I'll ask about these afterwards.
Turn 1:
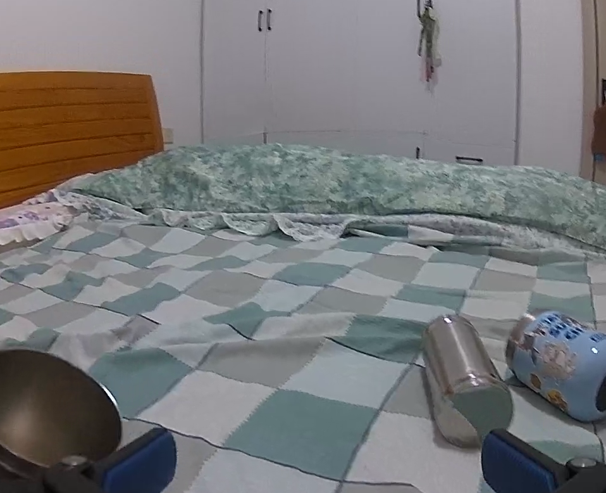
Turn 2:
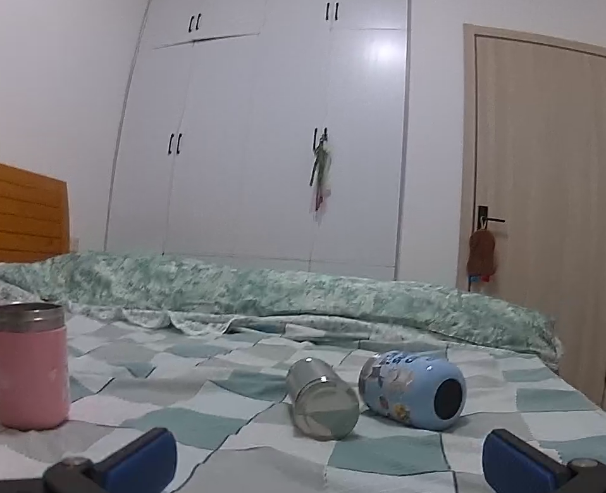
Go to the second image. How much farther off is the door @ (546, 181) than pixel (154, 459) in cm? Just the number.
209
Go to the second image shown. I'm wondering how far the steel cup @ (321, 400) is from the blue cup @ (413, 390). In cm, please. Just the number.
11
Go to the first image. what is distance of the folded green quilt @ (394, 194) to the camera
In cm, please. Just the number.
108
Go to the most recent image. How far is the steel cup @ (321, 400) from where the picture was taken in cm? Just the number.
44
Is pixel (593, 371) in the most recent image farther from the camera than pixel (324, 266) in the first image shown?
Yes.
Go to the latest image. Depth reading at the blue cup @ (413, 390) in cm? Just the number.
48
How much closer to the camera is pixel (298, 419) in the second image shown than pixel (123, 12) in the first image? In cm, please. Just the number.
164
